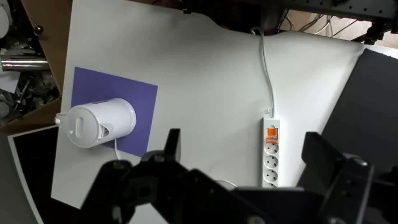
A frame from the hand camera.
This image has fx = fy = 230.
Measure longest side of the white kettle located at 106,121.

21.6 cm

What does the white kettle located at 106,121 measure across?

12.1 cm

How far back from the lens is the purple mat located at 145,102?

77.5 cm

Tell me the distance between the camera and the white kettle located at 106,121.

64.2 cm

